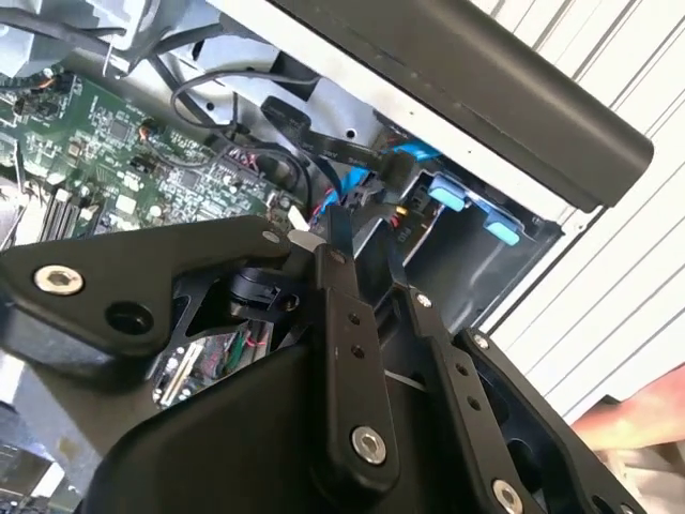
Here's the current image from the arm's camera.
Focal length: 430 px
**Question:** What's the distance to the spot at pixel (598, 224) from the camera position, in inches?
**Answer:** 14.1 in

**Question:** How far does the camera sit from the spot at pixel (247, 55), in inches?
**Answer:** 8.5 in

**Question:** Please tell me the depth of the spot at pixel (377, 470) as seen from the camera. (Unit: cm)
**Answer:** 6.2 cm

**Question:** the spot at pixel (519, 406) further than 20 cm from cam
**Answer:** Nope

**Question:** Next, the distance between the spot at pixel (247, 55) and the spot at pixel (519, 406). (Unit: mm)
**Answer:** 201 mm

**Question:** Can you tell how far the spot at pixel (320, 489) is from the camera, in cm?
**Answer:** 6.3 cm

